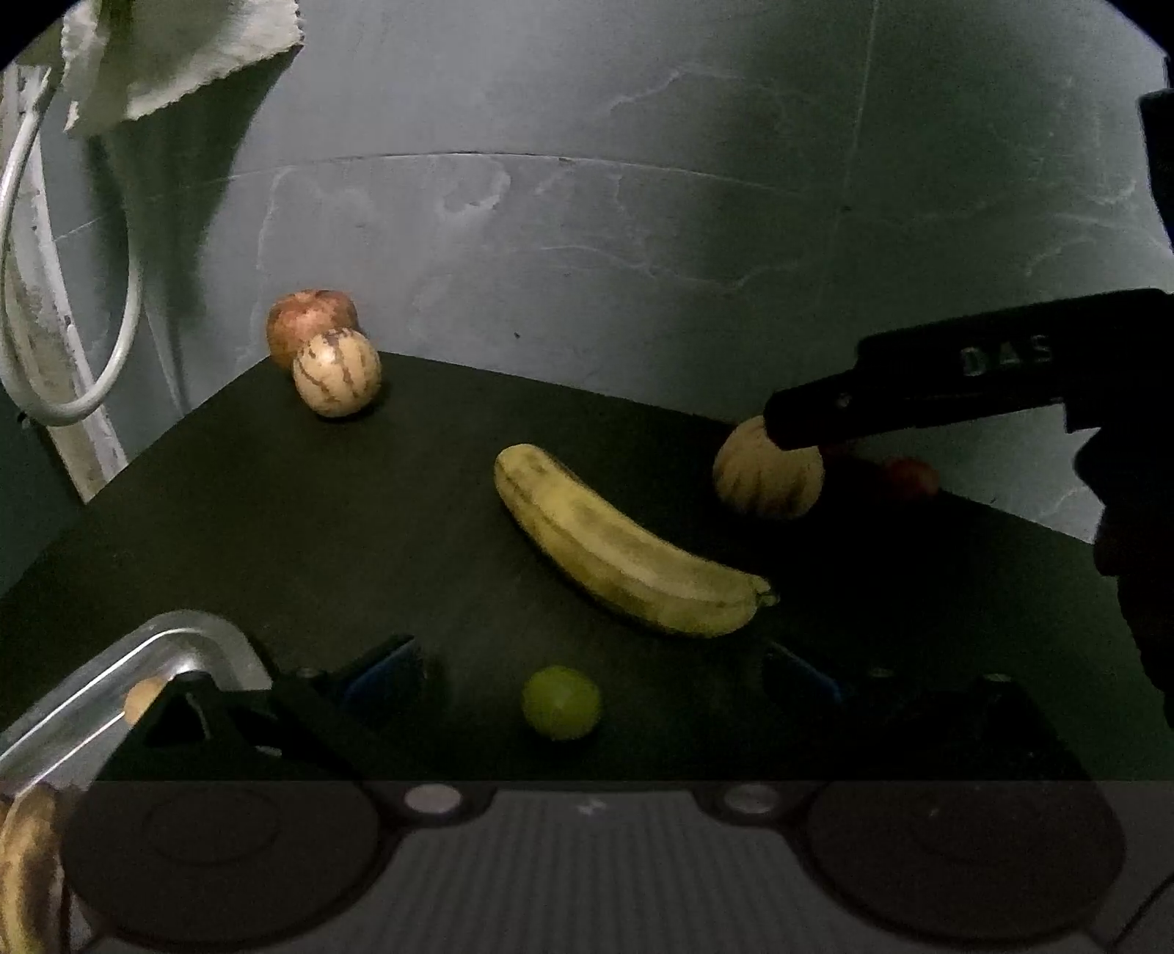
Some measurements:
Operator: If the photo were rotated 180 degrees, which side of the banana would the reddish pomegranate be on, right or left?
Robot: Right
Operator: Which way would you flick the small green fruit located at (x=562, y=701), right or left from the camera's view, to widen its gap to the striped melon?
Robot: Right
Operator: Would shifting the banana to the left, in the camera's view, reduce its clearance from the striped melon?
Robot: Yes
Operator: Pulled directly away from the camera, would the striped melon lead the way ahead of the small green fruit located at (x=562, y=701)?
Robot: Yes
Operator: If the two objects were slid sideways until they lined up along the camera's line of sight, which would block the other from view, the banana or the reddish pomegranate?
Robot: The banana
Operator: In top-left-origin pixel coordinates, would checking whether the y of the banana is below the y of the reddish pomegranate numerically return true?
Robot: No
